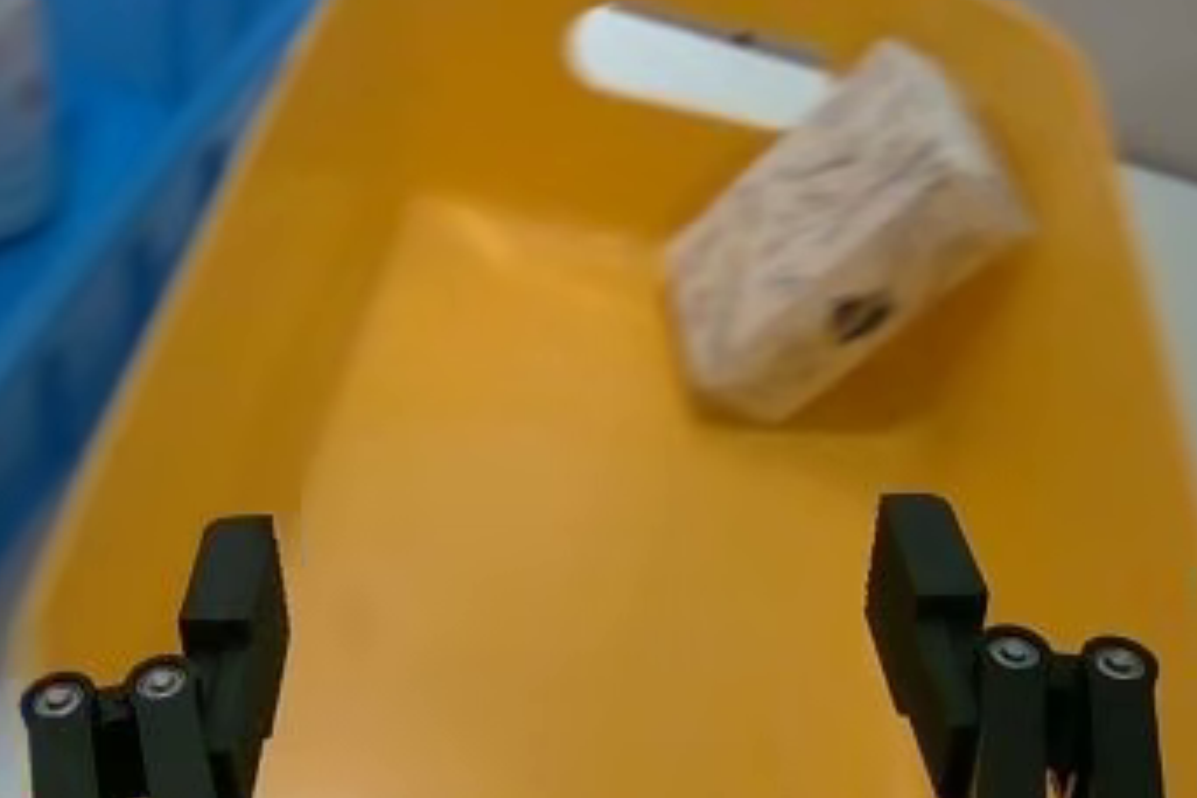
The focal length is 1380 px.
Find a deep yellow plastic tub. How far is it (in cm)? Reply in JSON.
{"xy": [575, 589], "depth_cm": 36.5}
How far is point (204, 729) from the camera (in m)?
0.152
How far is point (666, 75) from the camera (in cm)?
55.5
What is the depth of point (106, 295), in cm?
33.9
